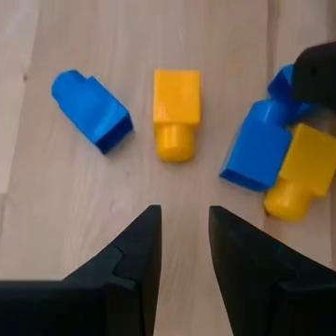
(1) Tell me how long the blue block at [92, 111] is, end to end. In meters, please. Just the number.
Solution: 0.063
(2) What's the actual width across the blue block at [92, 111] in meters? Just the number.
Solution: 0.032
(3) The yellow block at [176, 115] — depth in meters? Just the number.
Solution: 0.198
